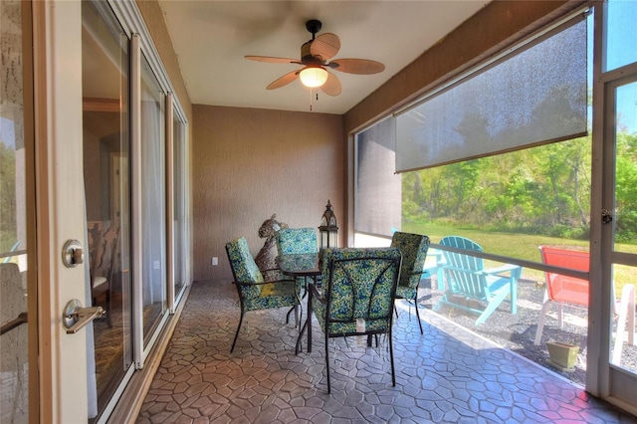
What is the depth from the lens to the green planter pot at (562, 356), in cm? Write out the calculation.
Opposite edges: (547, 349), (579, 349)
Physical span across the view ≈ 23.5 cm
Span in the image = 579 − 547 = 32 px
Focal length ≈ 300 px
Depth = focal length × physical span / span in the image = 300 × 23.5 / 32 = 220.3 cm
